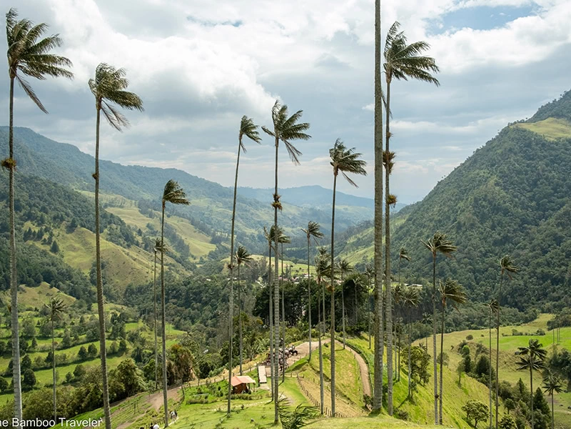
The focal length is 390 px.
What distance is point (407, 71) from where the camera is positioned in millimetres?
20973

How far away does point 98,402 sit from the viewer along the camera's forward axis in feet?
209

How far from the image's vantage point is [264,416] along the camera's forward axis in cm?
2944

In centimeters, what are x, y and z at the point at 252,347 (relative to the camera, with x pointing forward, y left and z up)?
(6963, 584, -2353)

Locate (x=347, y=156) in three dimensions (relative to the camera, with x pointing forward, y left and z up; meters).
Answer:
(26.39, -4.17, 3.92)

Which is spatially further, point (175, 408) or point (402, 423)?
point (175, 408)

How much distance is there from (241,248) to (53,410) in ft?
148

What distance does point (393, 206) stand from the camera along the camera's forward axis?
2432cm

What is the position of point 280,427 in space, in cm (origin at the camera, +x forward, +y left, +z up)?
(2490, 33, -1345)

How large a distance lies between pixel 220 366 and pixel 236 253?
1371 inches

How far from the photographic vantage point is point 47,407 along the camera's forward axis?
63.5 meters

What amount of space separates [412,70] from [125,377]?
61740 millimetres

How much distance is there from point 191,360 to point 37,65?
53.8 m

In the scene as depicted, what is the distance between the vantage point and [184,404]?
41.9 metres

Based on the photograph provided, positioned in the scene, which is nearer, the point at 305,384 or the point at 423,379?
the point at 305,384

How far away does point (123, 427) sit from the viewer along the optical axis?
3981 centimetres

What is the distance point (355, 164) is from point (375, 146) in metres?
7.08

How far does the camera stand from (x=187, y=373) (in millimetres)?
61236

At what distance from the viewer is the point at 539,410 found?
258 feet

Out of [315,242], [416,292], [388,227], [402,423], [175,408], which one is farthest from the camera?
[416,292]

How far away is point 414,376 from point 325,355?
19.1 meters

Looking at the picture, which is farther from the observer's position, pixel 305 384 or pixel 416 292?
pixel 416 292

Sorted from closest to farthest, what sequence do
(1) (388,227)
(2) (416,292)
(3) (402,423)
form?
(3) (402,423)
(1) (388,227)
(2) (416,292)
